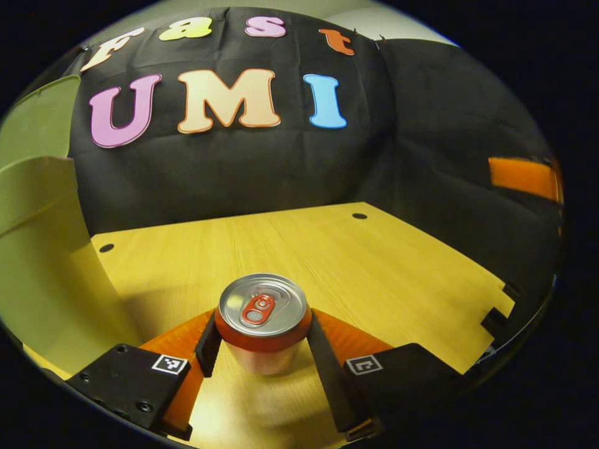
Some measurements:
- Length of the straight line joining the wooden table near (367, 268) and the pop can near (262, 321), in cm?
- 33.4 cm.
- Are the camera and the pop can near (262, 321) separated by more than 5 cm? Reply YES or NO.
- YES.
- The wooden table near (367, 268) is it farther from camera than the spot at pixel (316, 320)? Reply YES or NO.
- YES.
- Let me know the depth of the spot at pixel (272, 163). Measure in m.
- 0.648 m.
